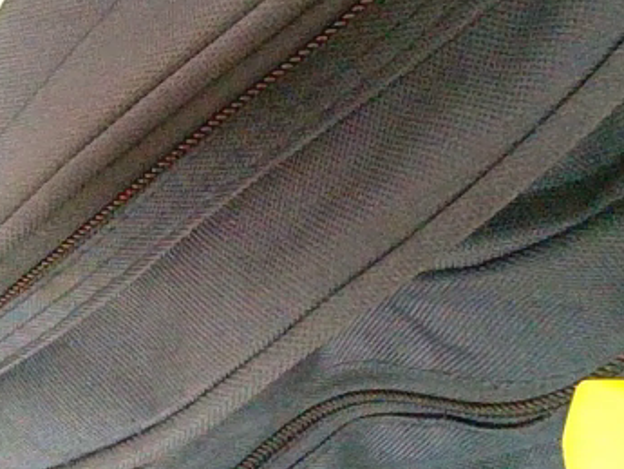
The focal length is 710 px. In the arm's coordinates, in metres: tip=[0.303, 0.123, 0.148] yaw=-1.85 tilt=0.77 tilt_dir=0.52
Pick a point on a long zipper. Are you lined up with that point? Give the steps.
Long zipper: at (321, 44)
Where the gripper would land if lowered vertically: (308, 361)
Gap right in the picture ≈ 0.006 m
Gap up in the picture ≈ 0.049 m
Picture right, in the arm's axes = (cos(yaw), sin(yaw)) = (cos(-1.85), sin(-1.85)) = (-0.276, -0.961)
Picture up, in the arm's axes = (-sin(yaw), cos(yaw)) = (0.961, -0.276)
Move = gap right · picture right + gap up · picture up = 0.006 · (-0.276, -0.961) + 0.049 · (0.961, -0.276) = (0.045, -0.019) m
New position = tip + move = (0.303, 0.123) + (0.045, -0.019) = (0.348, 0.104) m
Distance to move = √(0.045² + (-0.019)²) = 0.049 m
Lined up (within 0.02 m)? 0.049 ≥ 0.02, so no
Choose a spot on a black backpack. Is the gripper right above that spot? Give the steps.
Black backpack: at (266, 62)
Where the gripper would land if lowered vertically: (308, 361)
Gap right in the picture ≈ -0.002 m
Gap up in the picture ≈ 0.047 m
Picture right, in the arm's axes = (cos(yaw), sin(yaw)) = (cos(-1.85), sin(-1.85)) = (-0.276, -0.961)
Picture up, in the arm's axes = (-sin(yaw), cos(yaw)) = (0.961, -0.276)
Move = gap right · picture right + gap up · picture up = -0.002 · (-0.276, -0.961) + 0.047 · (0.961, -0.276) = (0.046, -0.011) m
New position = tip + move = (0.303, 0.123) + (0.046, -0.011) = (0.349, 0.112) m
Distance to move = √(0.046² + (-0.011)²) = 0.047 m
Lined up (within 0.02 m)? 0.047 ≥ 0.02, so no
